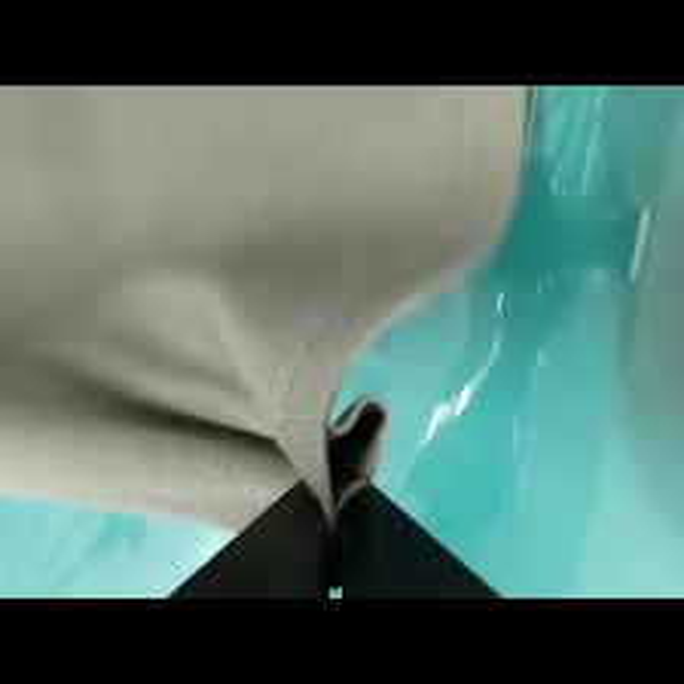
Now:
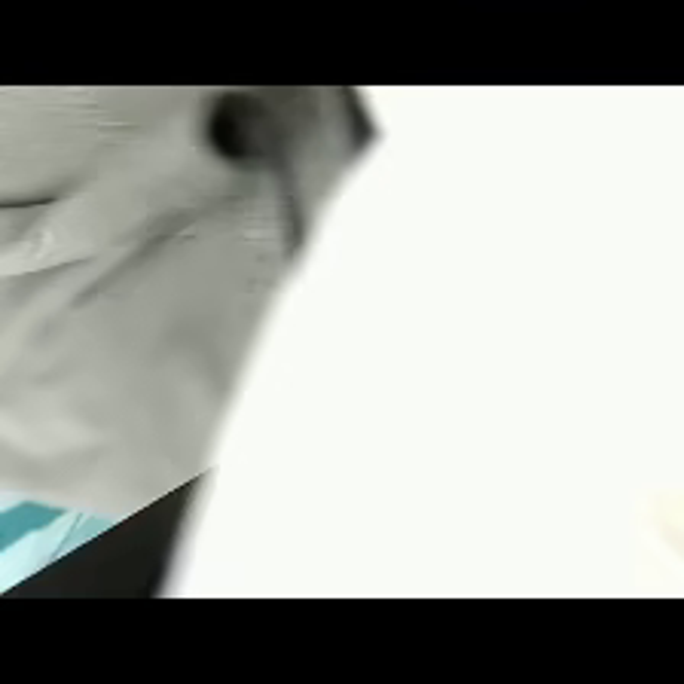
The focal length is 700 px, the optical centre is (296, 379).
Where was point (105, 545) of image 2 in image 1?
on the gripper
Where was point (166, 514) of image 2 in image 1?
on the gripper
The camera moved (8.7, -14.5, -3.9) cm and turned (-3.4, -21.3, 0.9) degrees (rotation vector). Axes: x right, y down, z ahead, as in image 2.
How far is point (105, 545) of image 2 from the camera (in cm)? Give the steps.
Match in image 1: it moves with the camera, so can't triangulate
Depth by eye ~ 12.2 cm
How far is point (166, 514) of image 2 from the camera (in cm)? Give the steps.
Match in image 1: it moves with the camera, so can't triangulate
Depth by eye ~ 13.7 cm
